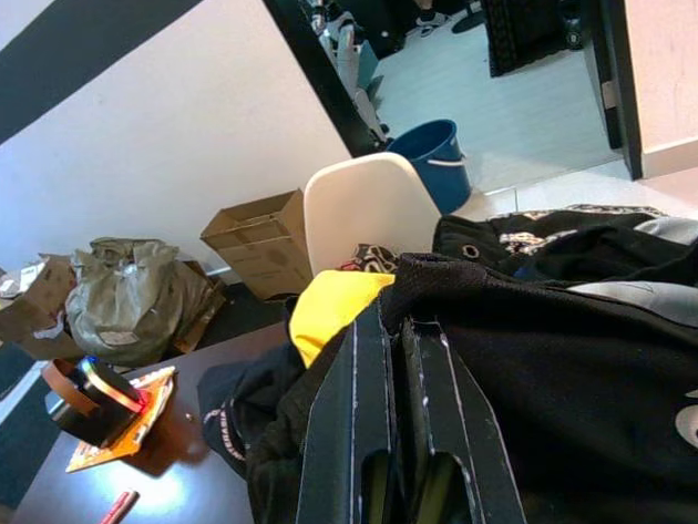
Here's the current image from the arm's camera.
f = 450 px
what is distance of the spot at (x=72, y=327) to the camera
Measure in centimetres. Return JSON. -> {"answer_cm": 187.2}
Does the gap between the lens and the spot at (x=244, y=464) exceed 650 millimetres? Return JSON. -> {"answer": false}
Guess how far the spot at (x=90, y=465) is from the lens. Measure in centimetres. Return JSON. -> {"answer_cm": 57.5}
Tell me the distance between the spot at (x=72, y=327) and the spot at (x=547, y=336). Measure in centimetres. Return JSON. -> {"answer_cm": 215.6}
